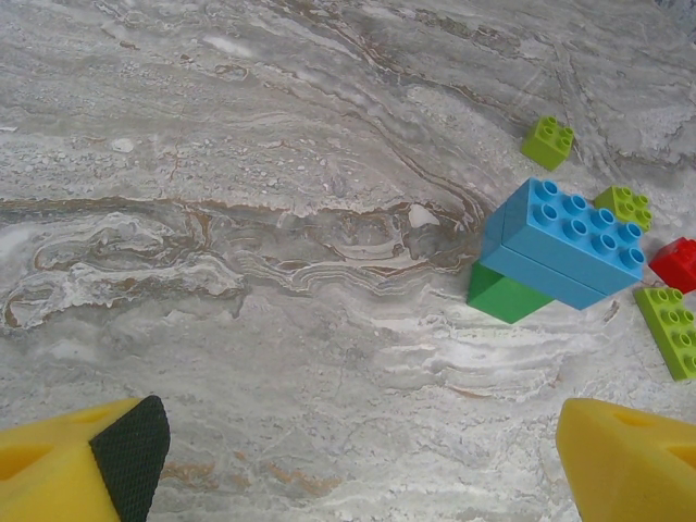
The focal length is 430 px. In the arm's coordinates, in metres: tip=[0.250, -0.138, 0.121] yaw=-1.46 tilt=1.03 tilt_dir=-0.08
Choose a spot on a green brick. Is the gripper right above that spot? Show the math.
Green brick: at (496, 294)
Going straight down, the gripper lands at: (280, 472)
Offset right in the picture ≈ 0.110 m
Offset up in the picture ≈ 0.093 m
Picture right, in the arm's axes = (cos(yaw), sin(yaw)) = (cos(-1.46), sin(-1.46)) = (0.111, -0.994)
Picture up, in the arm's axes = (-sin(yaw), cos(yaw)) = (0.994, 0.111)
Move = offset right × picture right + offset up × picture up = 0.110 × (0.111, -0.994) + 0.093 × (0.994, 0.111) = (0.105, -0.099) m
Goal = tip + move = (0.250, -0.138) + (0.105, -0.099) = (0.355, -0.237) m
Distance to move = √(0.105² + (-0.099)²) = 0.144 m
Lined up (within 0.02 m)? 0.144 ≥ 0.02, so no
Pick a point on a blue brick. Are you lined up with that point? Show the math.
Blue brick: at (579, 239)
Going straight down, the gripper lands at: (280, 472)
Offset right in the picture ≈ 0.115 m
Offset up in the picture ≈ 0.093 m
Picture right, in the arm's axes = (cos(yaw), sin(yaw)) = (cos(-1.46), sin(-1.46)) = (0.111, -0.994)
Picture up, in the arm's axes = (-sin(yaw), cos(yaw)) = (0.994, 0.111)
Move = offset right × picture right + offset up × picture up = 0.115 × (0.111, -0.994) + 0.093 × (0.994, 0.111) = (0.105, -0.104) m
Goal = tip + move = (0.250, -0.138) + (0.105, -0.104) = (0.355, -0.242) m
Distance to move = √(0.105² + (-0.104)²) = 0.148 m
Lined up (within 0.02 m)? 0.148 ≥ 0.02, so no
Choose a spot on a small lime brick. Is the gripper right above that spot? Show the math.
Small lime brick: at (547, 144)
Going straight down, the gripper lands at: (280, 472)
Offset right in the picture ≈ 0.181 m
Offset up in the picture ≈ 0.234 m
Picture right, in the arm's axes = (cos(yaw), sin(yaw)) = (cos(-1.46), sin(-1.46)) = (0.111, -0.994)
Picture up, in the arm's axes = (-sin(yaw), cos(yaw)) = (0.994, 0.111)
Move = offset right × picture right + offset up × picture up = 0.181 × (0.111, -0.994) + 0.234 × (0.994, 0.111) = (0.253, -0.154) m
Goal = tip + move = (0.250, -0.138) + (0.253, -0.154) = (0.503, -0.292) m
Distance to move = √(0.253² + (-0.154)²) = 0.296 m
Lined up (within 0.02 m)? 0.296 ≥ 0.02, so no
